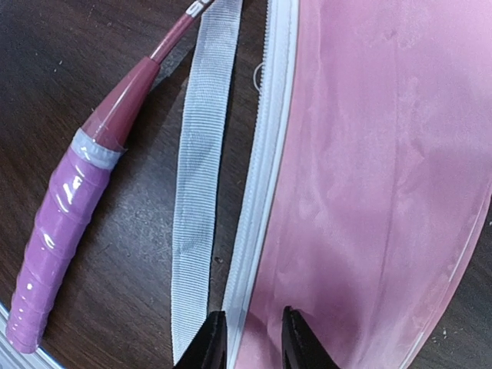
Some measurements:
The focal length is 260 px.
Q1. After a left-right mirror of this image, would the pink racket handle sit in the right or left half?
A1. right

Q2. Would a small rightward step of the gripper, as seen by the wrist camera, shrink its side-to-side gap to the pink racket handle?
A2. no

